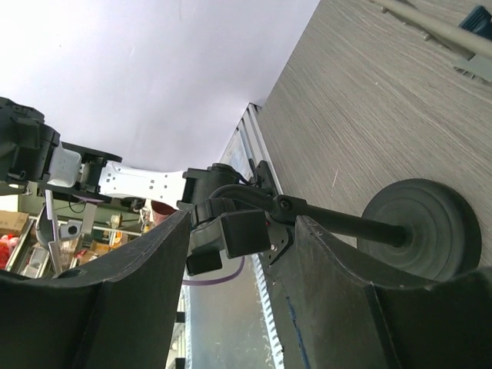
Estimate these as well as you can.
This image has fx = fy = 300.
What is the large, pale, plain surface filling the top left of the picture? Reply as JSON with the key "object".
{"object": "wall"}

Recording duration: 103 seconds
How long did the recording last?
The recording lasted 103 seconds.

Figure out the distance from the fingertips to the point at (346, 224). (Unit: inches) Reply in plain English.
I'd put it at 4.7 inches.

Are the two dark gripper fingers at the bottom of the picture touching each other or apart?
Apart

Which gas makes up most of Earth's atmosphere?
Nitrogen makes up most of Earth's atmosphere.

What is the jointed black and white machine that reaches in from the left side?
A robot arm

